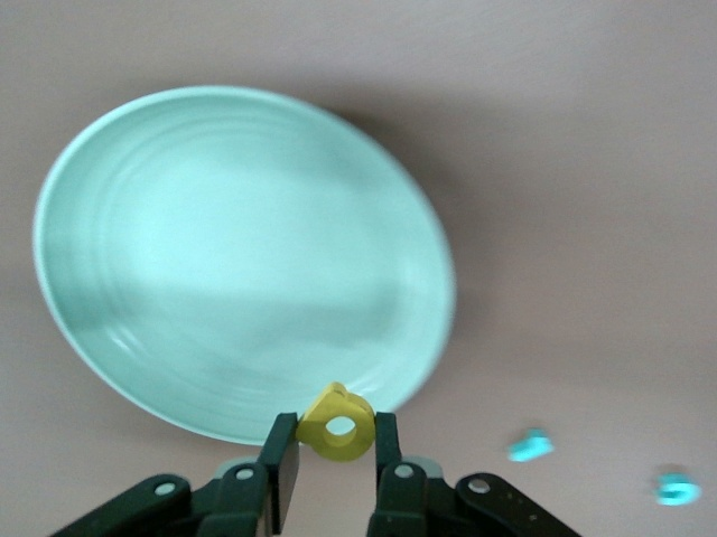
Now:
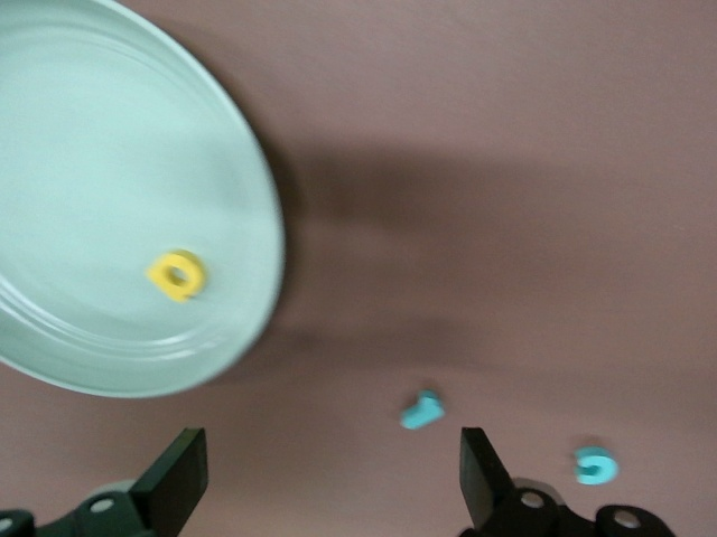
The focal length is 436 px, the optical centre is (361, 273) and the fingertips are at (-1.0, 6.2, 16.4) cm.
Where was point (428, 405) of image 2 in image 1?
[537, 442]
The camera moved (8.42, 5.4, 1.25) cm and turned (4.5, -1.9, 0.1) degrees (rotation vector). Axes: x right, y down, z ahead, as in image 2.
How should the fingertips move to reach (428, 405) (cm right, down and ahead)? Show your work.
In image 1: (537, 442)
Lens distortion: small
Without the rotation = (537, 442) rotated by (-4.5, 1.9, -0.1) degrees = (561, 485)
Shift in x = 561 − 428 = 133 px
Pixels from centre = 561 − 361 = 200 px
Depth = (focal length × move right − pixels from centre × move ahead) / shift = (436 × 8.42 − 200 × 1.25) / 133 = (3671.12 − 250) / 133 = 3421.12 / 133 = 25.7 cm
Right of the camera = (x − centre x) × depth / focal length = (428 − 361) × 25.7 / 436 = 3.9 cm
Down from the camera = (y − centre y) × depth / focal length = (405 − 273) × 25.7 / 436 = 7.8 cm
Offset = (right, down, depth) − fingertips = (3.9, 7.8, 25.7) − (-1.0, 6.2, 16.4) = (4.9, 1.6, 9.3) cm
Between the fingers? no
